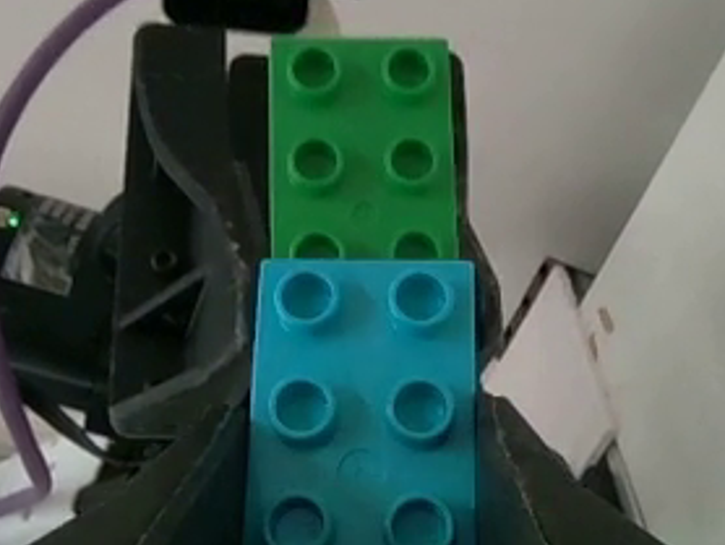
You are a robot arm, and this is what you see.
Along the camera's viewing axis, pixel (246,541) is 13.3 centimeters out.
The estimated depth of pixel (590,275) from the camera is 73.5 centimeters.
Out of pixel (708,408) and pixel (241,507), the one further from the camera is pixel (708,408).
